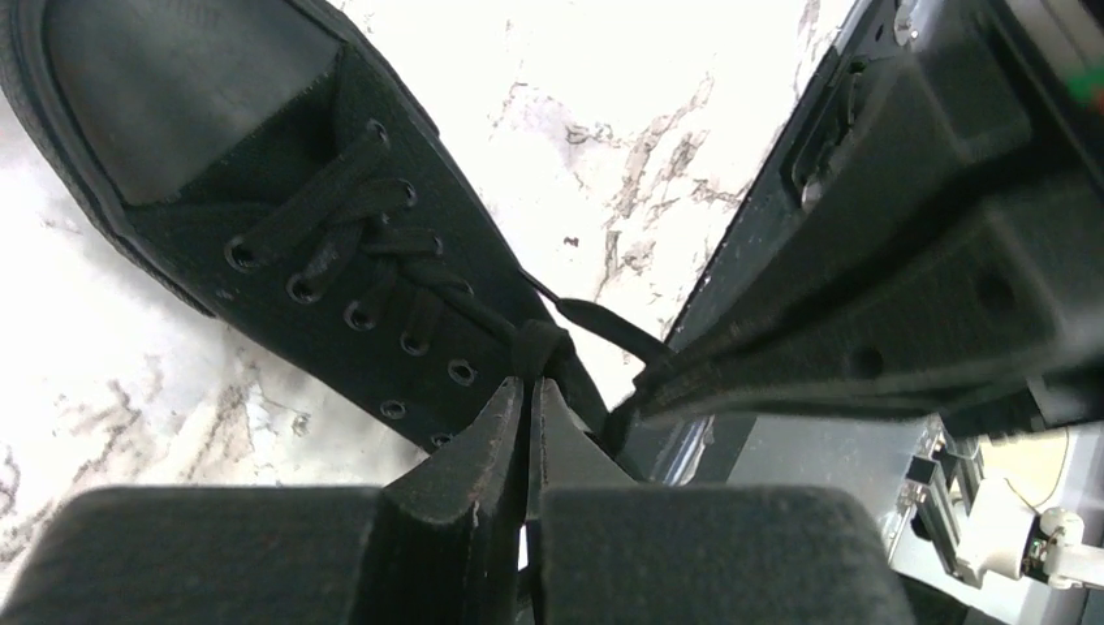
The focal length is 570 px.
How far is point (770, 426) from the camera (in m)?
0.420
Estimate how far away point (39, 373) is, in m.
0.147
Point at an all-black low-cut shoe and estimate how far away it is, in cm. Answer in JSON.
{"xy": [232, 129], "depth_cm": 12.7}
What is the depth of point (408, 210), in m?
0.162
